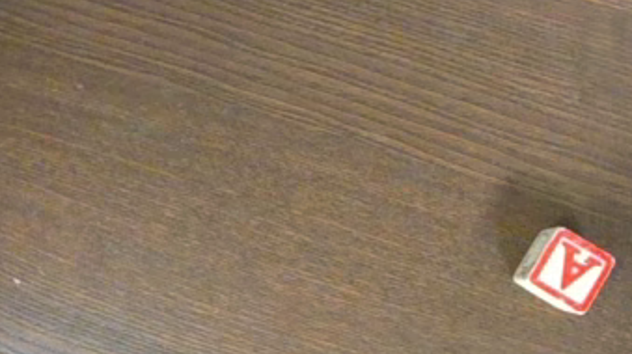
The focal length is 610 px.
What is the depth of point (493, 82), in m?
0.309
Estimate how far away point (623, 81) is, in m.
0.305
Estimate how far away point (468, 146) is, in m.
0.308
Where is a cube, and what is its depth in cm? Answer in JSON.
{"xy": [563, 269], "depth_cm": 27.1}
